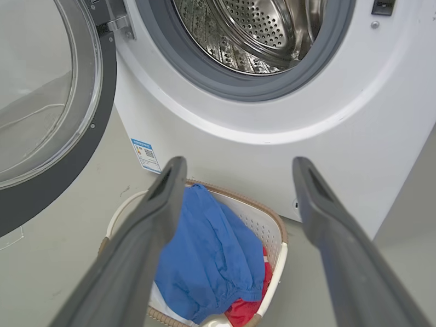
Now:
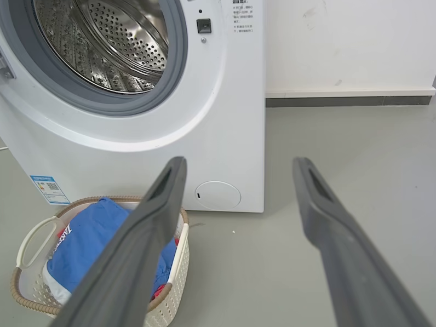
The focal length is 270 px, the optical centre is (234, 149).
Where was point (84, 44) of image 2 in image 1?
[202, 9]
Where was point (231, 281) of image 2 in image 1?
[317, 314]
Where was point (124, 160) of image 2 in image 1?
[226, 148]
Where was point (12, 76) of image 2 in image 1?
[133, 37]
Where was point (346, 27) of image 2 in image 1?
out of view
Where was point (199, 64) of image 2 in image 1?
[355, 55]
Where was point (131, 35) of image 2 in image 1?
[253, 4]
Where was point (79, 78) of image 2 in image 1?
[197, 48]
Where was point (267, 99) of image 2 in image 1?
hidden
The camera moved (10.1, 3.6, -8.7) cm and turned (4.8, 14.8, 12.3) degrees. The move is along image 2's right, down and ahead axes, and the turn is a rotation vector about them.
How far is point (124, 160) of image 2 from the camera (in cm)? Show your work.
In image 1: (226, 148)
Lens distortion: small
Corrected for the turn = (226, 148) rotated by (-4.8, -14.8, -12.3) degrees = (157, 181)
Shift in x = 157 − 124 = 33 px
Pixels from centre = 157 − 234 = -77 px
Depth = (focal length × move right − pixels from centre × move ahead) / shift = (270 × 10.1 − (-77) × (-8.7)) / 33 = (2727 − 669.9) / 33 = 2057.1 / 33 = 62.3 cm
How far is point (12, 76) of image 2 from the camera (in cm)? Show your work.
In image 1: (133, 37)
Lens distortion: too large to triangulate
Depth ≈ 53.6 cm
